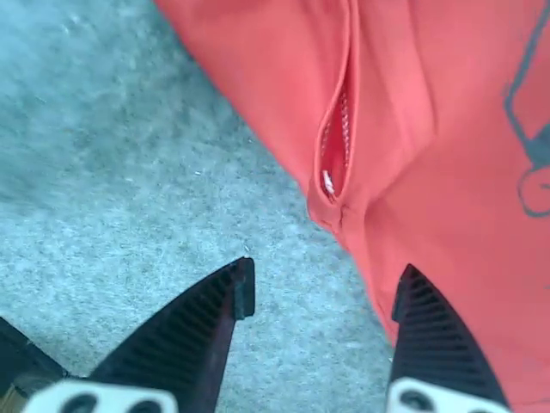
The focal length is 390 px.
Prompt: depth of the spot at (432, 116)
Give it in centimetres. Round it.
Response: 16 centimetres

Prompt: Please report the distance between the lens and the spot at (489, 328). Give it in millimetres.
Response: 226 millimetres

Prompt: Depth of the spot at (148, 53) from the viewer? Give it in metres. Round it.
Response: 0.16 metres

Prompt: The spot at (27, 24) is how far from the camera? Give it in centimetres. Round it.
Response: 15 centimetres

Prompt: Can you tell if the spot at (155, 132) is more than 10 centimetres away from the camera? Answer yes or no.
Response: yes

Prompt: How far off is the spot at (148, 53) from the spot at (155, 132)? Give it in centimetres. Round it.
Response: 3 centimetres

